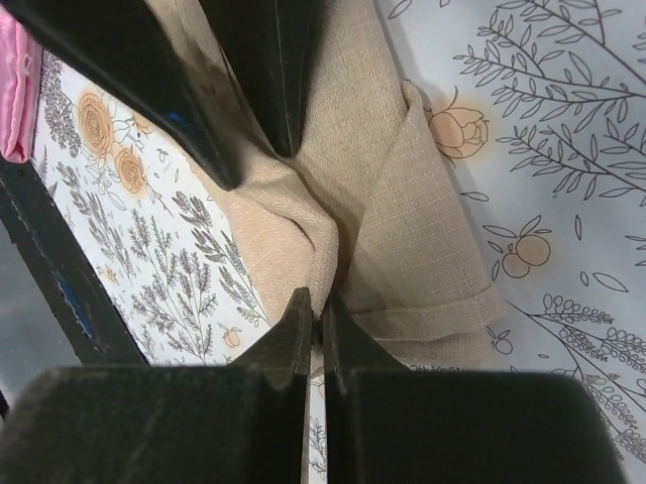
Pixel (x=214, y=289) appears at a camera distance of twenty-three centimetres.
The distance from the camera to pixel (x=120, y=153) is twenty-four centimetres.
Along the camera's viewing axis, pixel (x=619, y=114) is ten centimetres out.
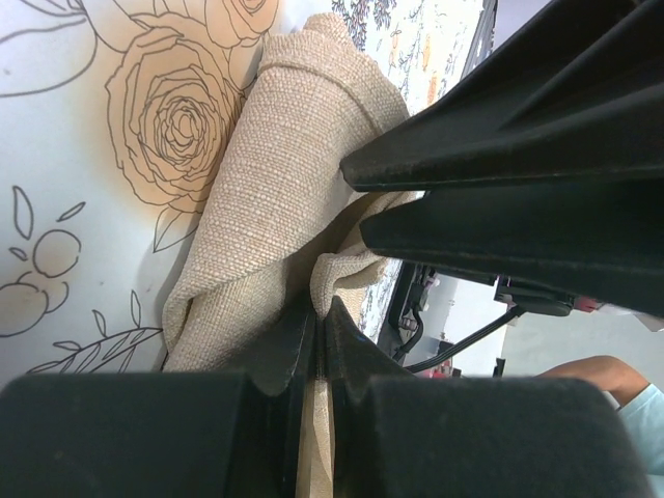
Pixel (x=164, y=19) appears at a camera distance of eight centimetres.
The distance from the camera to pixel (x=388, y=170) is nine centimetres.
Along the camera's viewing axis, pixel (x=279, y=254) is nine centimetres out.
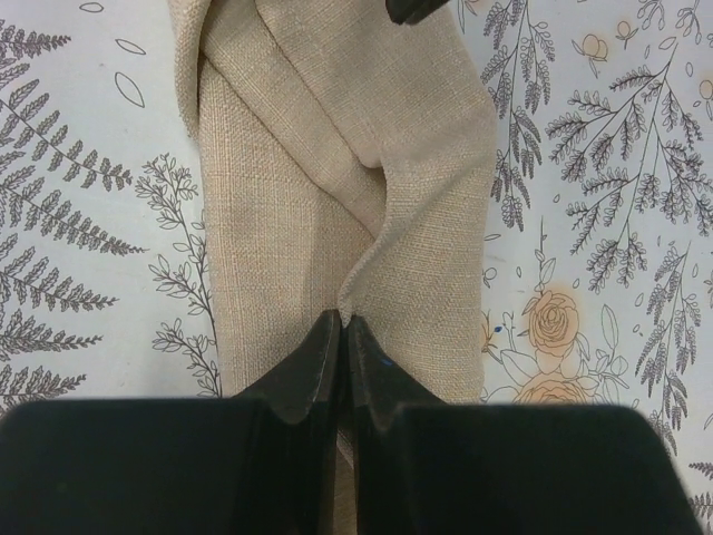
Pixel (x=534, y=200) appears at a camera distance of eighteen centimetres.
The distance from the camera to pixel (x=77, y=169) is thirteen centimetres.
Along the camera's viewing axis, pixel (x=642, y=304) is twenty centimetres out.
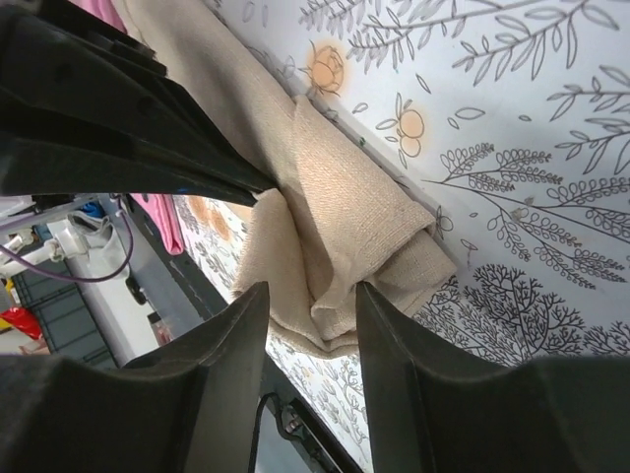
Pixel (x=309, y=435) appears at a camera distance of thirty-seven centimetres.
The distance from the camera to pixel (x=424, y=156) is thirteen centimetres.
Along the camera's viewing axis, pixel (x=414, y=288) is fifteen centimetres out.
